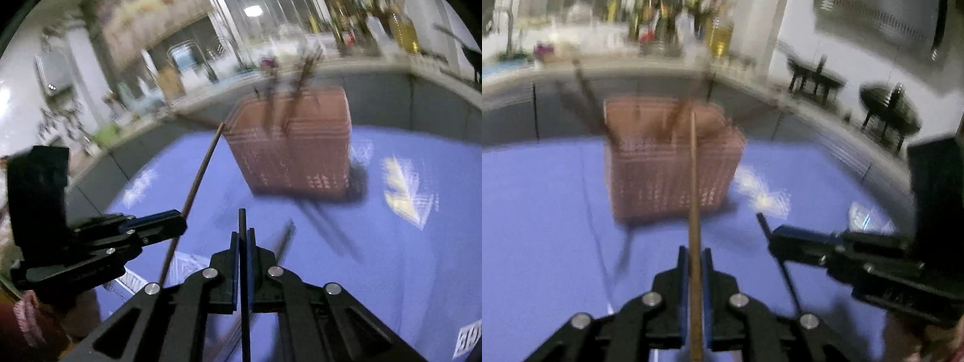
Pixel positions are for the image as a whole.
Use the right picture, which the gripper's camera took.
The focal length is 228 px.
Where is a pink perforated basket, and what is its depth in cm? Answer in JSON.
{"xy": [671, 176], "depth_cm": 24.9}
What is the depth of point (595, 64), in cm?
57.4
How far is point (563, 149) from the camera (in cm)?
35.7
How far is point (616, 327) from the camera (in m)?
0.07
